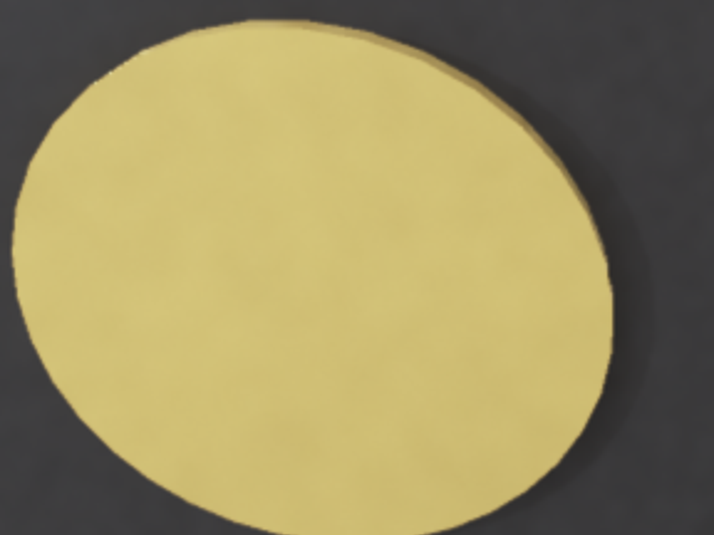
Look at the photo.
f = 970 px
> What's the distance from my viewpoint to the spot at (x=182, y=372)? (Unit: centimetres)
Depth: 17.9 centimetres.
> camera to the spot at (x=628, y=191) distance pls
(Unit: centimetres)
The depth is 14.9 centimetres.
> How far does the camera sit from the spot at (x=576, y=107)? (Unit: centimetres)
Its depth is about 14.4 centimetres.
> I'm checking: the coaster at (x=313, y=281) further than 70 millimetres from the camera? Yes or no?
Yes
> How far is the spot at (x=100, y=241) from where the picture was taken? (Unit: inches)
I'd estimate 6.6 inches.
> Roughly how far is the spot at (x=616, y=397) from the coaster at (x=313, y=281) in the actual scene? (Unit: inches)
About 2.2 inches, straight-line.
